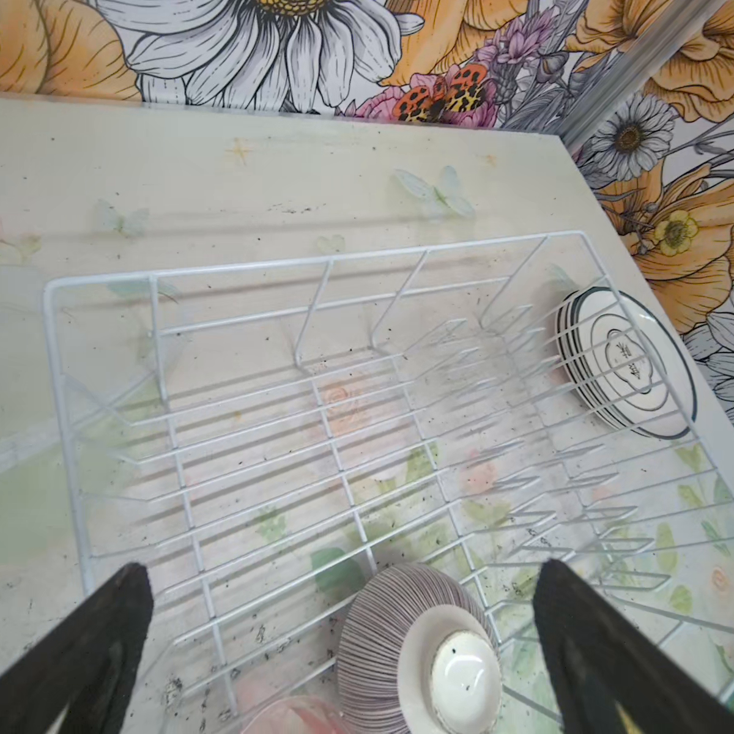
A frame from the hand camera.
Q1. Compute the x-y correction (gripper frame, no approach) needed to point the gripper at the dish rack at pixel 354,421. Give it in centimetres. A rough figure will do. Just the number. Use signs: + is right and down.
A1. (1, 13)

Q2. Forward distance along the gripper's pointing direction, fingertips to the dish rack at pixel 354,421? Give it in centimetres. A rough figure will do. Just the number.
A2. 24

